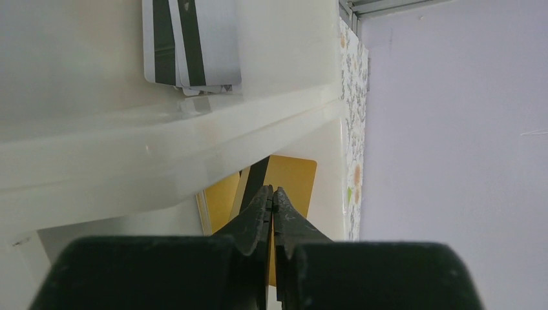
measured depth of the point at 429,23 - 47.5 centimeters
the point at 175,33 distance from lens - 14.6 centimeters
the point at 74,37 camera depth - 11.6 centimeters
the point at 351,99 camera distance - 45.5 centimeters
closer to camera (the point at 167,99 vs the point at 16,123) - the point at 16,123
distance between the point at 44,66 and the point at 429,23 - 54.8 centimeters
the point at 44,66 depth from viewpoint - 10.9 centimeters
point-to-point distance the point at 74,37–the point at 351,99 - 40.2 centimeters
